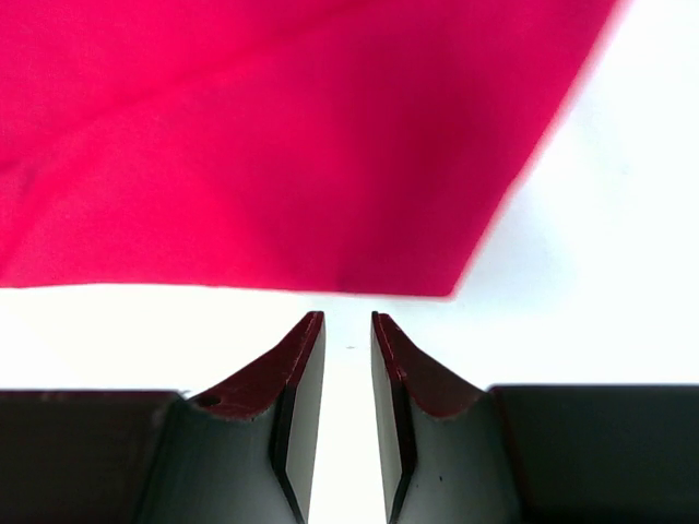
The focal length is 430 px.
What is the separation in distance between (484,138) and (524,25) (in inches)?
1.39

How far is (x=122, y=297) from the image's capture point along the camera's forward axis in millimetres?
192

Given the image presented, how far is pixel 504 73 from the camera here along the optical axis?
0.442 feet

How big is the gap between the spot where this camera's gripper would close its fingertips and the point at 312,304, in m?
0.052

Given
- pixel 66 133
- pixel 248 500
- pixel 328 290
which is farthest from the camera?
pixel 328 290

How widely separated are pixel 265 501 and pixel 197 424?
4.2 centimetres

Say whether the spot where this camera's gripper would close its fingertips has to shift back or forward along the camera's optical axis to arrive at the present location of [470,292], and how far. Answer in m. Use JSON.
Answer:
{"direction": "forward", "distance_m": 0.048}

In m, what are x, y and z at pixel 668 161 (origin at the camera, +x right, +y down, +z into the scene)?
(0.119, -0.037, 0.157)

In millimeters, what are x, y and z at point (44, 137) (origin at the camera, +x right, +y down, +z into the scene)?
(-104, -43, 147)

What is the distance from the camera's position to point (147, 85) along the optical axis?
5.39 inches

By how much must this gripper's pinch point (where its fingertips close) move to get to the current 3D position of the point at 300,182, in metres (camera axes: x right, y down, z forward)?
(-0.016, -0.049, 0.008)

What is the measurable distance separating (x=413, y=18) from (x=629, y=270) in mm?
147

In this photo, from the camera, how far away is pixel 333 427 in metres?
0.268

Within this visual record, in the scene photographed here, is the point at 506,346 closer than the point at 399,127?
No

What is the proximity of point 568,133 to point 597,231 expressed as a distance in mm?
50

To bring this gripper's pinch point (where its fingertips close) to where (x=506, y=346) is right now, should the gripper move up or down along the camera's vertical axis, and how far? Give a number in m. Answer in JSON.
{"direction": "down", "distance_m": 0.024}

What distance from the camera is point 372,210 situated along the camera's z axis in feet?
0.533

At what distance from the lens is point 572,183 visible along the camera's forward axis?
16.2 centimetres

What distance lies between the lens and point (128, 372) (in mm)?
226

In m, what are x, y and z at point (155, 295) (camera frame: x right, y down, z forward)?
(-0.085, 0.016, 0.191)

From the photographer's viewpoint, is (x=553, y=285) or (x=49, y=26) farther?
(x=553, y=285)

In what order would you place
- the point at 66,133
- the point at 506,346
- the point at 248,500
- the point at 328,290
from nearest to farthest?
the point at 248,500
the point at 66,133
the point at 328,290
the point at 506,346

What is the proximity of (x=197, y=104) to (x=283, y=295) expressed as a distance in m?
0.088

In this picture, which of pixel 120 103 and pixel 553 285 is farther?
pixel 553 285

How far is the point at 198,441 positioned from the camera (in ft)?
0.151

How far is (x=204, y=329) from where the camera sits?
0.680ft
